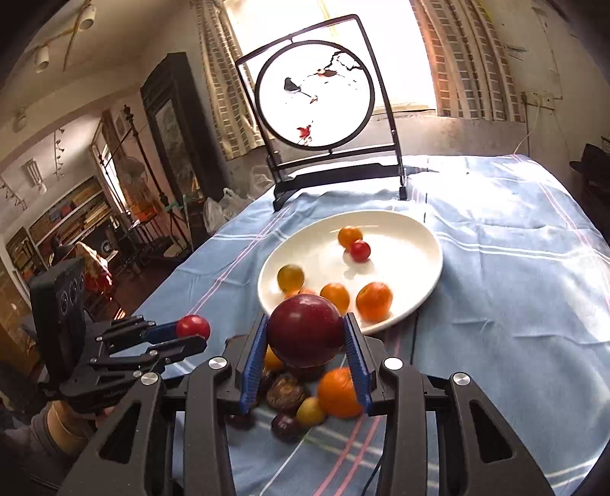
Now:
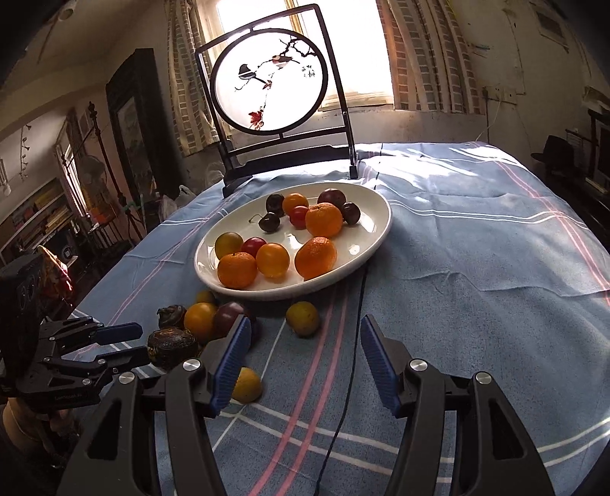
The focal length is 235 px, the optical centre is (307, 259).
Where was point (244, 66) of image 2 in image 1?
[288, 79]
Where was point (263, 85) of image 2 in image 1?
[310, 99]
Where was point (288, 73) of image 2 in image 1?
[334, 87]
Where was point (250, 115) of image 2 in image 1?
[298, 129]
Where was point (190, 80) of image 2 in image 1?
[228, 84]
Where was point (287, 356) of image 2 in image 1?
hidden
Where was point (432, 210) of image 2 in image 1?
[477, 244]
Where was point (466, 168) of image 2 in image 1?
[509, 190]
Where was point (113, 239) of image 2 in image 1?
[154, 235]
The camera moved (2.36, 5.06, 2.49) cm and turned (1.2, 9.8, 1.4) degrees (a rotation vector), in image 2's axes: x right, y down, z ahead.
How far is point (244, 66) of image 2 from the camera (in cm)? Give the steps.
Match in image 1: (288, 79)
Lens distortion: too large to triangulate
Depth ≈ 42.4 cm
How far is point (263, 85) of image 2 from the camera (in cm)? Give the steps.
Match in image 1: (310, 99)
Lens distortion: too large to triangulate
Depth ≈ 45.7 cm
